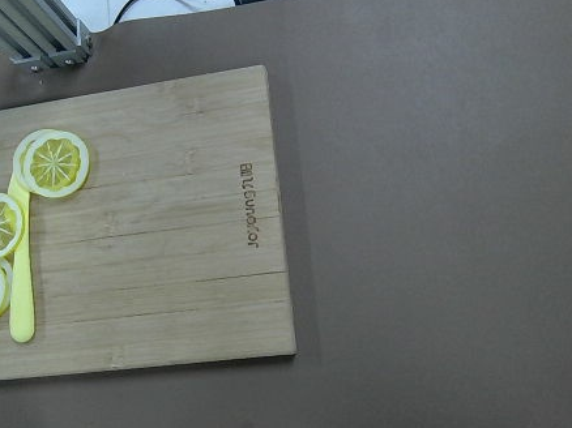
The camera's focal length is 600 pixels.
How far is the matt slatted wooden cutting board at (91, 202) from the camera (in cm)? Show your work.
Physical size ≈ 23.8 cm
Endpoints: (82, 96), (106, 369)
Size in pixels = √((106 − 82)² + (369 − 96)²) = 274 px
Distance = focal length × physical size / size in pixels = 600 × 23.8 / 274 = 52.1 cm
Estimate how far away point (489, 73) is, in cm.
48.3
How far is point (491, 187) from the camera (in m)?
0.47
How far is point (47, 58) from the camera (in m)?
0.54
